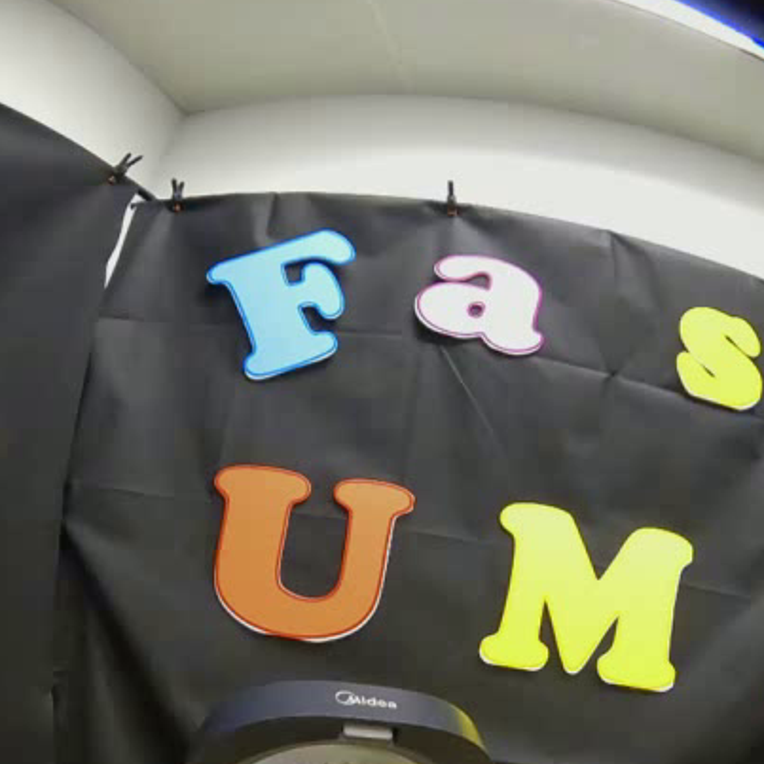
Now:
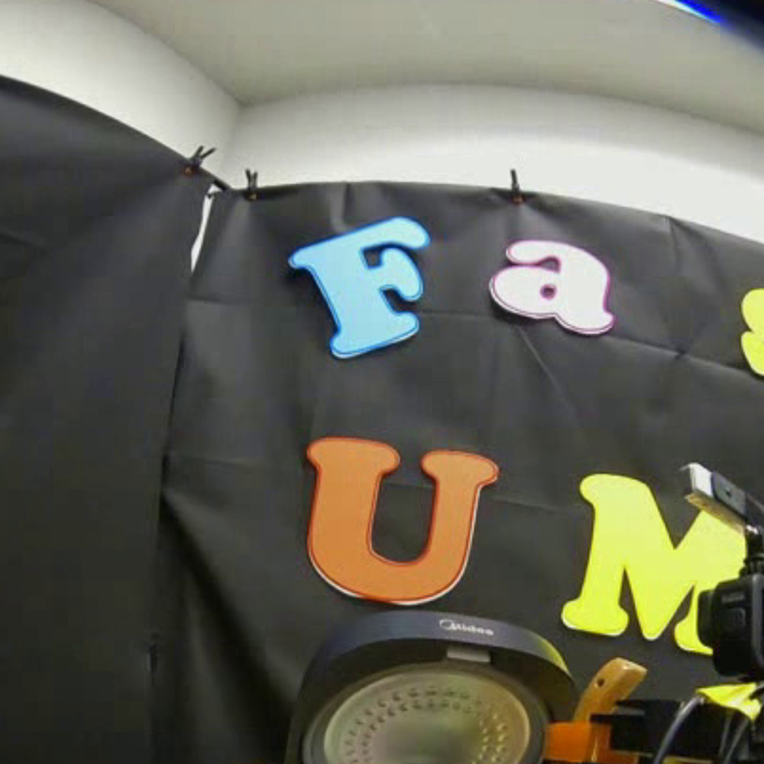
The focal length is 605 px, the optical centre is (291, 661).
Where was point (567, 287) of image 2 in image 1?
[496, 305]
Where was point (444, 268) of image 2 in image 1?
[368, 284]
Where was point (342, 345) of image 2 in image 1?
[256, 366]
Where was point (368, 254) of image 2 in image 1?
[290, 270]
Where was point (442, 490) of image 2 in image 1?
[356, 520]
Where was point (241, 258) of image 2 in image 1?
[158, 273]
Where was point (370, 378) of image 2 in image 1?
[284, 401]
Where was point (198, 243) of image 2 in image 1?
[114, 257]
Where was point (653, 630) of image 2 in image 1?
[574, 664]
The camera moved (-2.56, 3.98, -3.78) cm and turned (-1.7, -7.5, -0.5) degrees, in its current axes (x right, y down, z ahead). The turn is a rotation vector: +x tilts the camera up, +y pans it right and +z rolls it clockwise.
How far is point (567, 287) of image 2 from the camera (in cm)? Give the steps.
Same point in image 1: (496, 305)
Lens distortion: too large to triangulate
Depth by eye ~ 78.5 cm
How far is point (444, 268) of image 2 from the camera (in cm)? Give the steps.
Same point in image 1: (368, 284)
Lens distortion: too large to triangulate
Depth by eye ~ 84.3 cm
